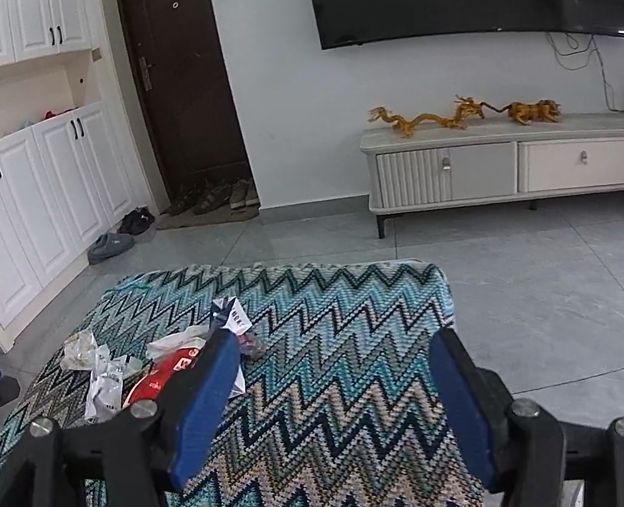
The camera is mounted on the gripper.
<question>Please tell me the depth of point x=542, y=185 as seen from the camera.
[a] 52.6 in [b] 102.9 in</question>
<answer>a</answer>
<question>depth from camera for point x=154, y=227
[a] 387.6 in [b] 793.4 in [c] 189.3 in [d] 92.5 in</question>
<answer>d</answer>
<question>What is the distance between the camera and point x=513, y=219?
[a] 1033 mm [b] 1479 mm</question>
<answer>b</answer>
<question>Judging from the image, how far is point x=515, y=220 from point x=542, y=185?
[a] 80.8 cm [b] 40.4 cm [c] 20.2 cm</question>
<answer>c</answer>
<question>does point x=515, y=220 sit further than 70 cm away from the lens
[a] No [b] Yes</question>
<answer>b</answer>
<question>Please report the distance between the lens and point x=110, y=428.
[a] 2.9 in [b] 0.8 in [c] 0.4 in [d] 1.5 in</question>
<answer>a</answer>
